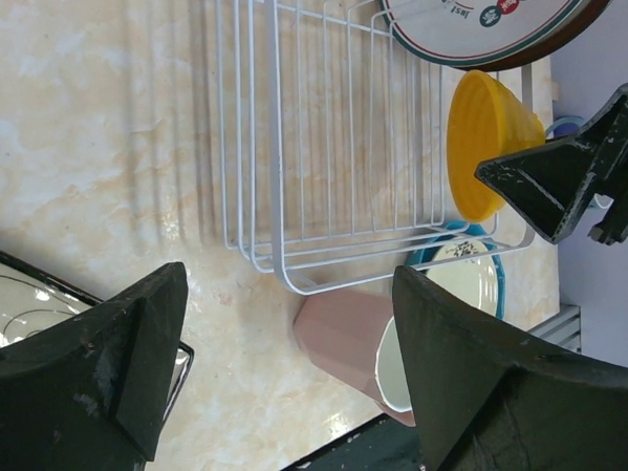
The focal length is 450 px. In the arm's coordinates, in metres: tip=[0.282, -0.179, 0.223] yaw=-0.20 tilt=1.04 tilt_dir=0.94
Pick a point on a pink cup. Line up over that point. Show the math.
Pink cup: at (345, 324)
Where the gripper would land: (112, 254)
Gap right in the image: about 0.157 m
Gap up in the image: about -0.055 m
Image right, in the arm's axes = (cos(yaw), sin(yaw)) = (cos(-0.20), sin(-0.20)) = (0.980, -0.199)
Image up, in the arm's axes = (-sin(yaw), cos(yaw)) = (0.199, 0.980)
Move = gap right * image right + gap up * image up = 0.157 * (0.980, -0.199) + (-0.055) * (0.199, 0.980) = (0.143, -0.085) m
New position = tip + move = (0.282, -0.179) + (0.143, -0.085) = (0.425, -0.264) m
Distance to move = sqrt(0.143^2 + (-0.085)^2) = 0.166 m
Lined up already (within 0.02 m)? 0.166 >= 0.02, so no
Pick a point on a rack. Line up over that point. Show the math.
Rack: at (332, 101)
Where the gripper would land: (112, 254)
Gap right in the image: about 0.200 m
Gap up in the image: about 0.143 m
Image right, in the arm's axes = (cos(yaw), sin(yaw)) = (cos(-0.20), sin(-0.20)) = (0.980, -0.199)
Image up, in the arm's axes = (-sin(yaw), cos(yaw)) = (0.199, 0.980)
Move = gap right * image right + gap up * image up = 0.200 * (0.980, -0.199) + 0.143 * (0.199, 0.980) = (0.224, 0.100) m
New position = tip + move = (0.282, -0.179) + (0.224, 0.100) = (0.506, -0.079) m
Distance to move = sqrt(0.224^2 + 0.100^2) = 0.245 m
Lined up already (within 0.02 m)? 0.245 >= 0.02, so no
